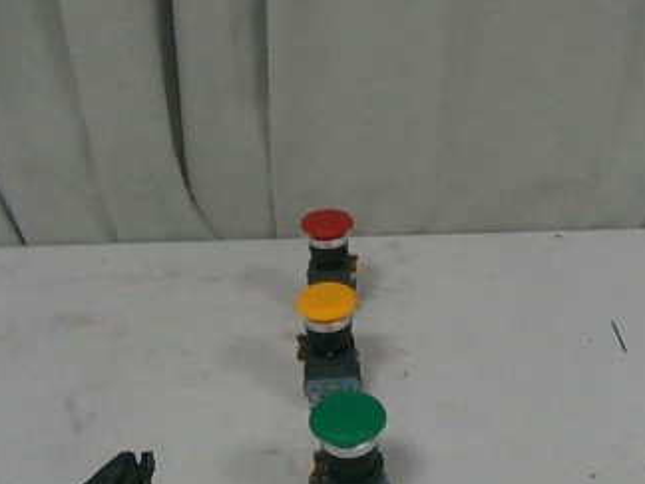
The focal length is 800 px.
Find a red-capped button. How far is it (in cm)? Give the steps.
Position in the image: (325, 224)
Opposite edges: (301, 225), (351, 225)
Apparent span = 351 - 301 = 50 px
Physical span ≈ 3.6 cm
Depth = focal length · physical span / apparent span = 800 · 3.6 / 50 = 57.6 cm
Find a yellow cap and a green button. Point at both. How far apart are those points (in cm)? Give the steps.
Yellow cap: at (325, 303), depth ≈ 47.4 cm
Green button: at (347, 419), depth ≈ 38.2 cm
Offset in the image plane ≈ 5.5 cm
Depth offset = 47.4 - 38.2 = 9.2 cm
Total distance = √(offset in the image plane² + depth offset²) = √(5.5² + 9.2²) = 10.7 cm
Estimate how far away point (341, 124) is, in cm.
63.0
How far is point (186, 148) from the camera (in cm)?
63.8
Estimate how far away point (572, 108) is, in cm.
62.5
